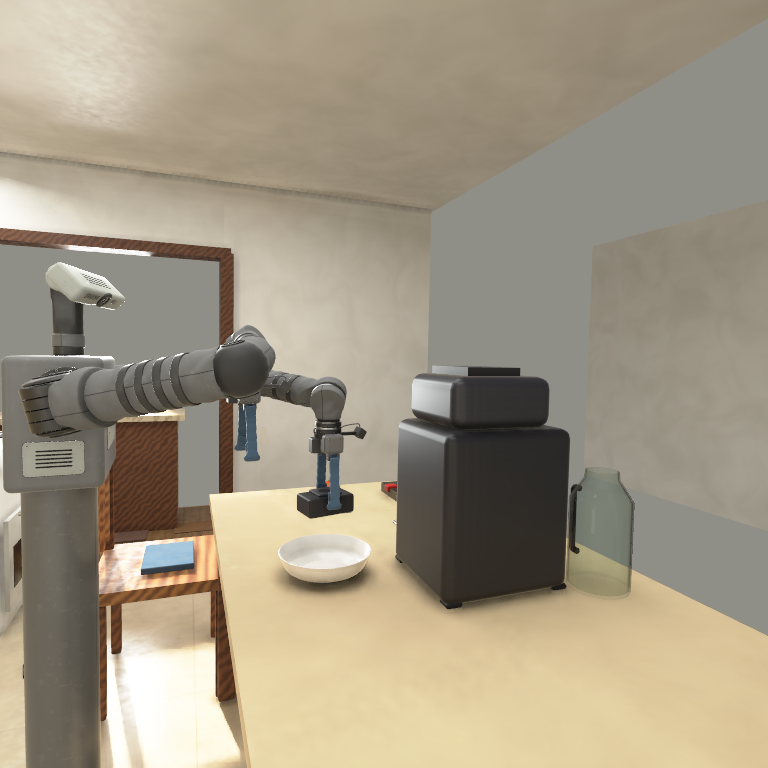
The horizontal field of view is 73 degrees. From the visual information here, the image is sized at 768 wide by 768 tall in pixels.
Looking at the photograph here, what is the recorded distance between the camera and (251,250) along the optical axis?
4.24 meters

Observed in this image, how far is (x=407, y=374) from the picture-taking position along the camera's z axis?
189.17 inches

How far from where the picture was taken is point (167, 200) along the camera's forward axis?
3996 mm

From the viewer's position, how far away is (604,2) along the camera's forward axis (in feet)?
6.52

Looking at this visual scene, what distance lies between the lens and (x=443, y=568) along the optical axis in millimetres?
1107

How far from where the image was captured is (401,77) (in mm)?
2548

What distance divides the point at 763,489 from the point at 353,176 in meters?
4.07

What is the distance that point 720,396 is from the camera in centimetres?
440.2

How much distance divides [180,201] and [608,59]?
3.12 m

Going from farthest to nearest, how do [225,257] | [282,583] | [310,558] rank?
[225,257] → [310,558] → [282,583]

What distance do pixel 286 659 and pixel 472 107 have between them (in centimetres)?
286.9

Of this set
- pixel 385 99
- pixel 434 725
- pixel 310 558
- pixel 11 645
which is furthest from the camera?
pixel 385 99

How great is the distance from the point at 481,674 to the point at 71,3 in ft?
8.95

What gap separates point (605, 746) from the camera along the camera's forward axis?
0.72 m

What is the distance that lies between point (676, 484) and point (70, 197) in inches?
221.83

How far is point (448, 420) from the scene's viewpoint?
1137mm

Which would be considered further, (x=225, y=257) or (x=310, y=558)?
(x=225, y=257)

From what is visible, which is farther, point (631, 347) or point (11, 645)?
point (631, 347)

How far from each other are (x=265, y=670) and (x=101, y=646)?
4.251 ft

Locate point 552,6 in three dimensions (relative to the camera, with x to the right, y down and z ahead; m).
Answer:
(0.662, -1.482, 2.015)

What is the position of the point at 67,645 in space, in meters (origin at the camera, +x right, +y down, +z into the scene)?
(-0.701, 0.579, 1.136)

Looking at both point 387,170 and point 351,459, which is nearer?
point 387,170

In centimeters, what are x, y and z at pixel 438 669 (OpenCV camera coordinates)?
(9.5, 49.5, 89.1)
